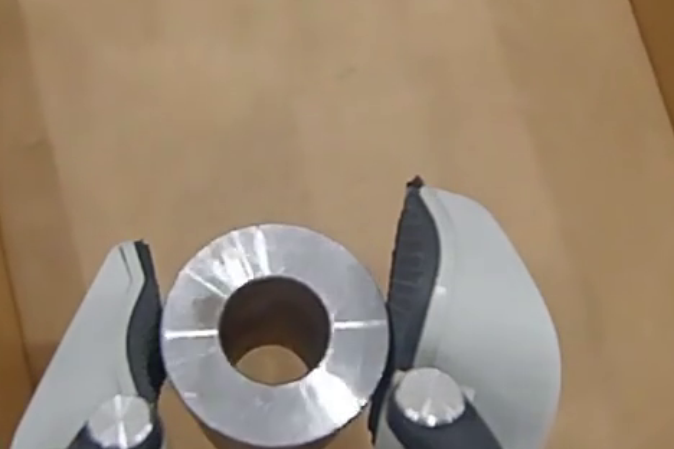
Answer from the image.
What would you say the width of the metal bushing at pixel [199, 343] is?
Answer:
I'd put it at 1.4in.
